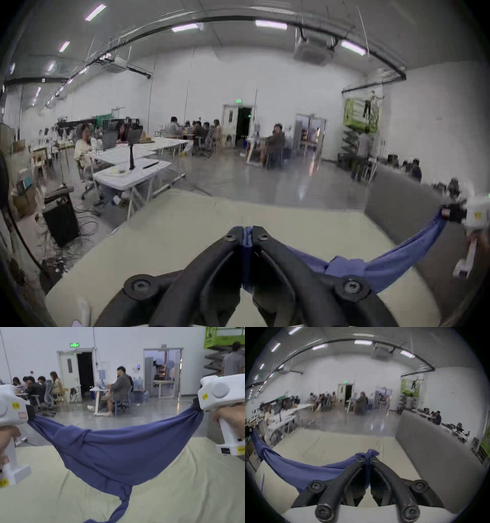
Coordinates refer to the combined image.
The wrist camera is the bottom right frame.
In the comparison between point x=352, y=424 and point x=334, y=427, the closer to the camera is point x=334, y=427.
Of point x=339, y=372 and point x=393, y=433, the camera is closer to point x=393, y=433.
Of point x=385, y=364 and point x=387, y=422, the one with the larger depth is point x=385, y=364.
Point x=372, y=391 lies at roughly 6.28m from the camera.
In the real scene, point x=339, y=372 and point x=352, y=424 are separated by 5.71m, point to point.
